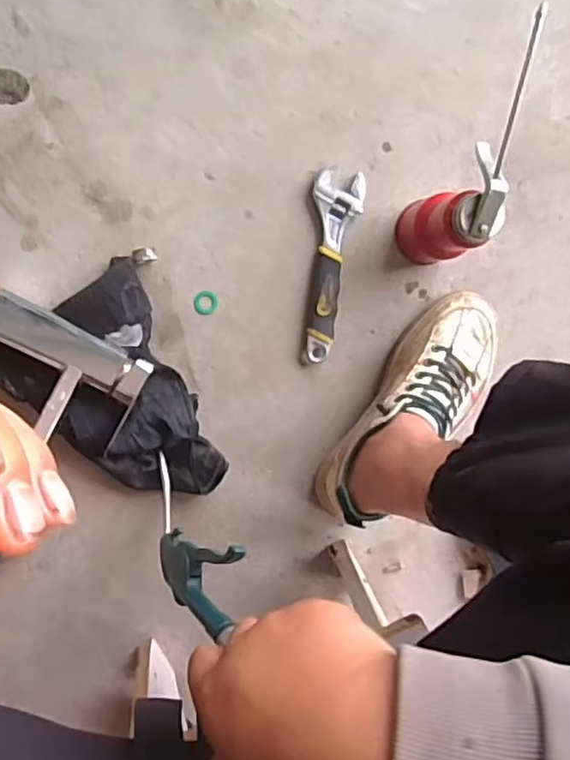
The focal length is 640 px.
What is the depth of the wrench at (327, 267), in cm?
65.9
